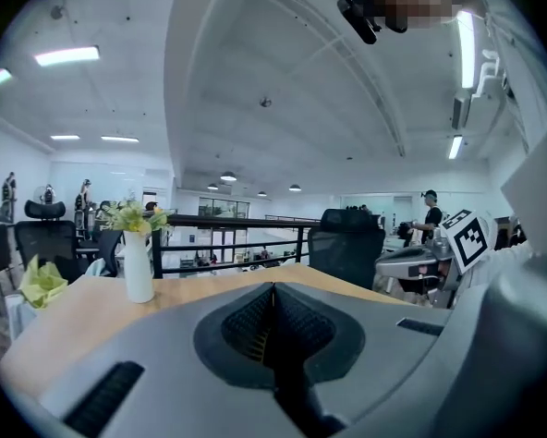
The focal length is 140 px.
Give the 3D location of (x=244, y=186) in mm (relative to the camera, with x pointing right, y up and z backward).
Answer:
(-1401, 1582, -6520)

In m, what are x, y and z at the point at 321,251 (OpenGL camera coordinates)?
(0.335, -0.232, -0.945)

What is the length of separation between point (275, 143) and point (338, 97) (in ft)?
7.638

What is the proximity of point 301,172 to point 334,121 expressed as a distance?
3.098 m

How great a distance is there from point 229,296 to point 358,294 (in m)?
0.656

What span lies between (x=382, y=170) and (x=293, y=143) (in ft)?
10.628

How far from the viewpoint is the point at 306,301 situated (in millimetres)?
76

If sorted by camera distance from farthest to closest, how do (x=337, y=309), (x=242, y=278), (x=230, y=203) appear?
(x=230, y=203), (x=242, y=278), (x=337, y=309)

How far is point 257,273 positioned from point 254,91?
319.9cm

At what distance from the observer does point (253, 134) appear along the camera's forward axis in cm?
363.2

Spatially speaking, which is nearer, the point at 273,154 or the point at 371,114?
the point at 371,114

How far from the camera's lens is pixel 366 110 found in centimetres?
225.4

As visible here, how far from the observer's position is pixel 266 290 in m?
0.095

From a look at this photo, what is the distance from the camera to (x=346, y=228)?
0.905 metres

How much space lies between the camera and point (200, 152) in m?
4.489

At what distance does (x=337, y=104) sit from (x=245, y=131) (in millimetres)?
2489

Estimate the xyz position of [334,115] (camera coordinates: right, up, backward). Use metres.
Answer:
(1.423, 2.414, -2.643)

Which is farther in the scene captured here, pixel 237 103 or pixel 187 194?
pixel 187 194

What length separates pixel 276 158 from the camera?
16.348ft

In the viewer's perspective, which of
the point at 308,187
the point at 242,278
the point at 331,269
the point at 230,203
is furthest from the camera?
the point at 230,203

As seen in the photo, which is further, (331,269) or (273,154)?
(273,154)

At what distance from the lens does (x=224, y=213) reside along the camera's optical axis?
646.6cm

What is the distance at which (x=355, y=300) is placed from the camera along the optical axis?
0.218 ft
